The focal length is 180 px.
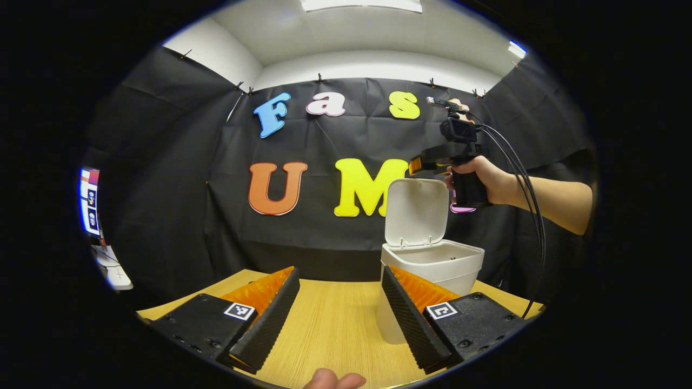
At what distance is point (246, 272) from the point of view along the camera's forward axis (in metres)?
0.630

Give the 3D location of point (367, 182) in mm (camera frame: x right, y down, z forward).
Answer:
(105, -78, 761)

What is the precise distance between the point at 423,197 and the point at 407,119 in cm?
61.9

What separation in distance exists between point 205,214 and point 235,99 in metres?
0.802

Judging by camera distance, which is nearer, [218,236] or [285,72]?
[218,236]

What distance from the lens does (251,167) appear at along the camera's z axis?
76.5cm

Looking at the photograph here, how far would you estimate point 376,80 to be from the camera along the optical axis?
0.818 metres

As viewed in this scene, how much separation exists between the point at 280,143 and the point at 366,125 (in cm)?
44.5

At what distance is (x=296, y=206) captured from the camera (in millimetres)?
748

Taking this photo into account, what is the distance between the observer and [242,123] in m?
0.781

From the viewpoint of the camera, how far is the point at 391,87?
0.809m

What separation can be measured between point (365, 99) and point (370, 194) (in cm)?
60.5

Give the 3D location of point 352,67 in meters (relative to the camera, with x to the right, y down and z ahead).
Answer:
(0.057, -1.006, 0.847)

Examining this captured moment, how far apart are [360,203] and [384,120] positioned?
1.651 ft

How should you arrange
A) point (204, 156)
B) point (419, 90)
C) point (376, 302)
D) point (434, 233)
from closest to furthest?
point (434, 233) → point (376, 302) → point (204, 156) → point (419, 90)

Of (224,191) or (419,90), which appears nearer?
(224,191)

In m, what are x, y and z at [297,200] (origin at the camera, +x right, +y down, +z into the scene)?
(-0.209, 0.015, 0.754)

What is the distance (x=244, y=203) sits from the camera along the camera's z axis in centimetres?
72.7

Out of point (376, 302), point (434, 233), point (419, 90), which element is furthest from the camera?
point (419, 90)

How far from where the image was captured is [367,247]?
0.704 metres

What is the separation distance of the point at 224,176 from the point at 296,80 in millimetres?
810

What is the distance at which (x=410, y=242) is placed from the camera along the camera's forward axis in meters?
0.415
